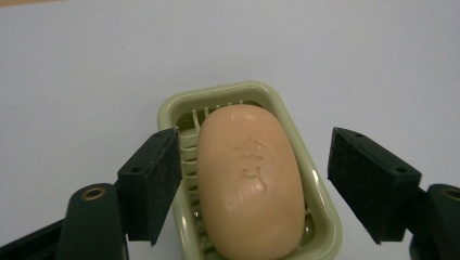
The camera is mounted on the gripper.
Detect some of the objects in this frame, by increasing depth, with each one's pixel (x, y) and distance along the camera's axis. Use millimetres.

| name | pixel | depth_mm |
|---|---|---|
| orange soap bar | [250, 182] | 118 |
| green plastic soap dish | [321, 238] | 123 |

